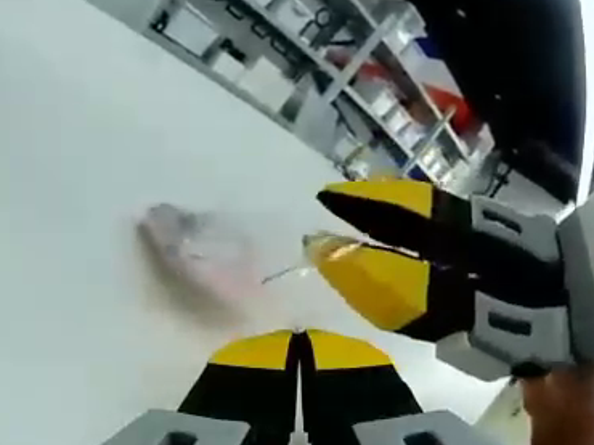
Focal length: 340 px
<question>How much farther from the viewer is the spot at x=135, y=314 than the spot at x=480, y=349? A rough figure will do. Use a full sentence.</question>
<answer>The extra depth of the spot at x=135, y=314 over the spot at x=480, y=349 is 22 mm.</answer>
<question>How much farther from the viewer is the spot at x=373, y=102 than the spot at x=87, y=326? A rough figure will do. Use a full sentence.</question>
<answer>The extra depth of the spot at x=373, y=102 over the spot at x=87, y=326 is 3164 mm.</answer>
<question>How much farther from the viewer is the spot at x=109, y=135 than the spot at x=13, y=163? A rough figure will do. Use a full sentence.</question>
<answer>The extra depth of the spot at x=109, y=135 over the spot at x=13, y=163 is 106 mm.</answer>
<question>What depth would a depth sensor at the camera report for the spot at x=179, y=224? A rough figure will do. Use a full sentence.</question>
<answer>The distance between the lens and the spot at x=179, y=224 is 213 mm.</answer>
